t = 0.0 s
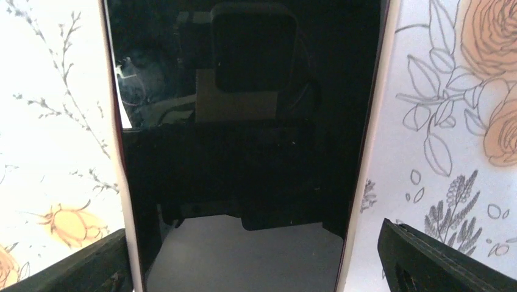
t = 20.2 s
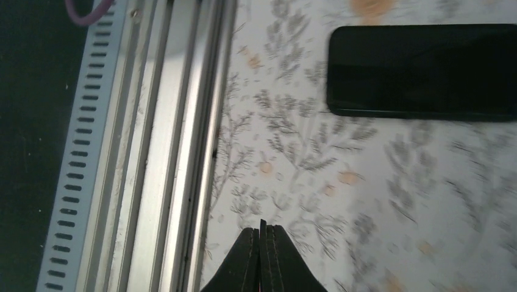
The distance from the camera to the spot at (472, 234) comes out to 194 millimetres.
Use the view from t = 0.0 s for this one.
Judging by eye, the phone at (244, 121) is 84 millimetres from the camera.
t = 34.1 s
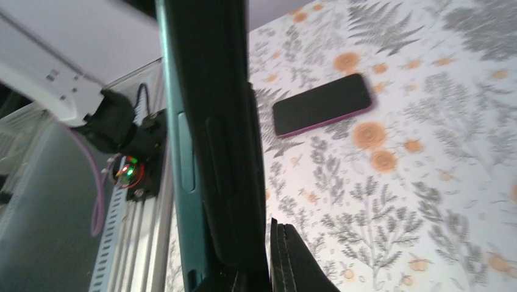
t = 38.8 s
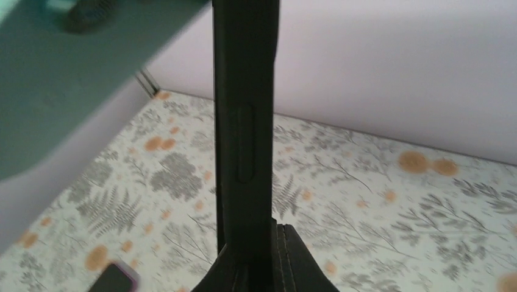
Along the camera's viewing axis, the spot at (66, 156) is 586 millimetres out.
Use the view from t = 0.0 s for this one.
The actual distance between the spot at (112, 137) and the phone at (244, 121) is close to 42 millimetres.
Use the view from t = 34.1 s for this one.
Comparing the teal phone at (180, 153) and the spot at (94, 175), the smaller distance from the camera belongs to the teal phone at (180, 153).
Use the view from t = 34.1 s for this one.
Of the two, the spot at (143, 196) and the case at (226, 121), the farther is the spot at (143, 196).
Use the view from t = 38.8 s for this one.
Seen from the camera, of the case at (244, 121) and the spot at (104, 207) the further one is the spot at (104, 207).
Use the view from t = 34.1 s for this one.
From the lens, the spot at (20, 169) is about 746 millimetres away.
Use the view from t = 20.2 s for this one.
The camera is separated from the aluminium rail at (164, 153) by 237 millimetres.
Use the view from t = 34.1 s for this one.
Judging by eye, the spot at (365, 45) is 422 millimetres from the camera.
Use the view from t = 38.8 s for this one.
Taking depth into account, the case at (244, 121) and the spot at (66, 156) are 687 millimetres apart.
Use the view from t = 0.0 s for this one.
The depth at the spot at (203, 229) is 96 millimetres.
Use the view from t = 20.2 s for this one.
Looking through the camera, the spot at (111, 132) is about 246 millimetres away.
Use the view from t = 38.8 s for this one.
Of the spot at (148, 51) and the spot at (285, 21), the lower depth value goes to the spot at (148, 51).
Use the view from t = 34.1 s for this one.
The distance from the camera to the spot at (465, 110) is 307 millimetres.
